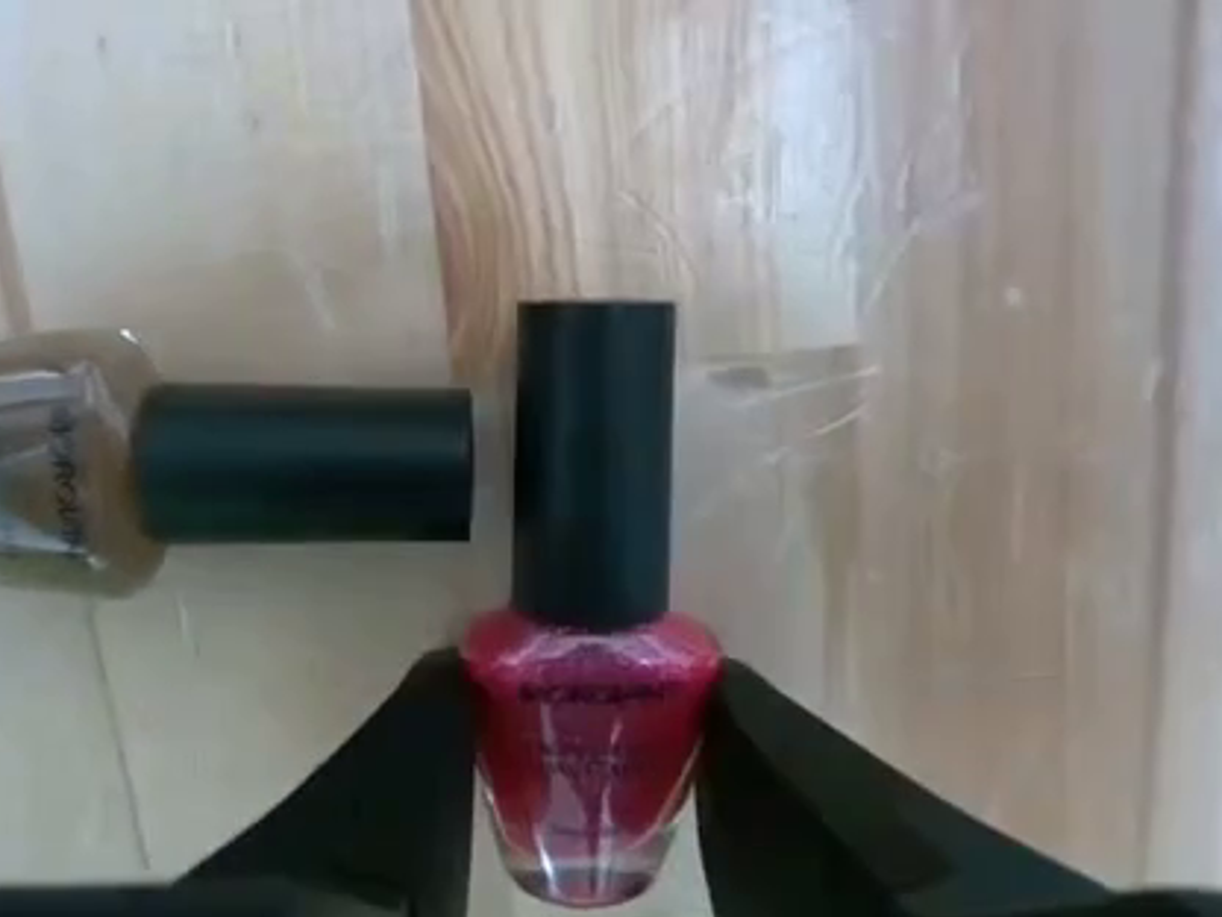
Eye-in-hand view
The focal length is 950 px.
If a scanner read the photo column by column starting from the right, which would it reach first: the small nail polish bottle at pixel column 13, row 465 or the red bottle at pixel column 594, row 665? The red bottle.
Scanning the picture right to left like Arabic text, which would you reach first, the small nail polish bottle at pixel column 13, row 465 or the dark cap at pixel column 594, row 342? The dark cap.
